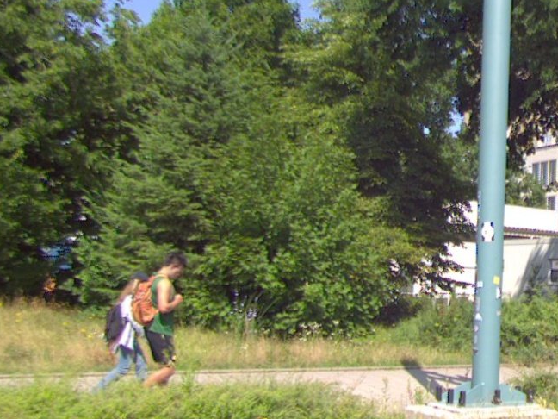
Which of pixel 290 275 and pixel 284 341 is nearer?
pixel 284 341

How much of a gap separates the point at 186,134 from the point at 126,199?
6.06 feet

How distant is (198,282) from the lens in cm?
1854

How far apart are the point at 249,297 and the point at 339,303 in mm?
2259

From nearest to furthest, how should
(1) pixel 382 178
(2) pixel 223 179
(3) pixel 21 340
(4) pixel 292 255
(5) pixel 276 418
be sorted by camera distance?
(5) pixel 276 418 < (3) pixel 21 340 < (4) pixel 292 255 < (2) pixel 223 179 < (1) pixel 382 178

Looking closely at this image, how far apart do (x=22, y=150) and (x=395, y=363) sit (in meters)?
14.3

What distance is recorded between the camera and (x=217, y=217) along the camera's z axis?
61.1 feet

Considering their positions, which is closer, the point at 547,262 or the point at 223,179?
the point at 223,179

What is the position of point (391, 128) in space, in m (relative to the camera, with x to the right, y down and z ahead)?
(3.63, -2.50, 27.82)

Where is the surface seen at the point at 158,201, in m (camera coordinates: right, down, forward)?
(-2.36, -0.12, 18.75)

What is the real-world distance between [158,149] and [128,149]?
596 centimetres

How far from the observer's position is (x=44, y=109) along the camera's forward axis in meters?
26.3

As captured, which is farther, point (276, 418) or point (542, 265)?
point (542, 265)

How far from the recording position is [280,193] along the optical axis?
59.3ft

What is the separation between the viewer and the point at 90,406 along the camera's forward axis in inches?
307

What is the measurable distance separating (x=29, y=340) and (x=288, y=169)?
260 inches

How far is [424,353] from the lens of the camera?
52.4ft

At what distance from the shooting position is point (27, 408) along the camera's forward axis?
7999mm

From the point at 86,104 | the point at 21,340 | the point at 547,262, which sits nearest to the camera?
the point at 21,340

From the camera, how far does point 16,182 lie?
21908 mm

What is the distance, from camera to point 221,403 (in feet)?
25.8

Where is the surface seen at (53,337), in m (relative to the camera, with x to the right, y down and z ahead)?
(-3.76, 2.17, 15.88)

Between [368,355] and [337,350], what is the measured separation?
0.61m
